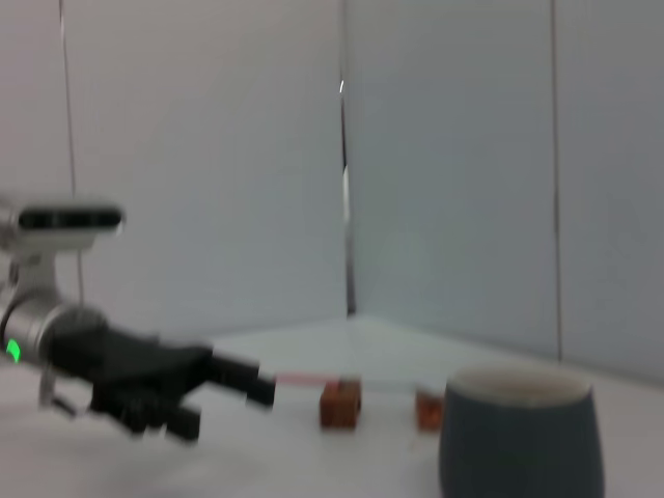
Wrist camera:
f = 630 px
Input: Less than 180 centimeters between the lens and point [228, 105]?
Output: Yes
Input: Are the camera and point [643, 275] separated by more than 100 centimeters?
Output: No
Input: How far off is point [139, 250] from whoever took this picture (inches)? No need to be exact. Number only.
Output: 34
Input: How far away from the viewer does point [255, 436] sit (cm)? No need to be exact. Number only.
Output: 52
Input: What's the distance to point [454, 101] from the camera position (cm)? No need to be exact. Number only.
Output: 81
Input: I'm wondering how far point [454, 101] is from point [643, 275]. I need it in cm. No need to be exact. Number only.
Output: 32
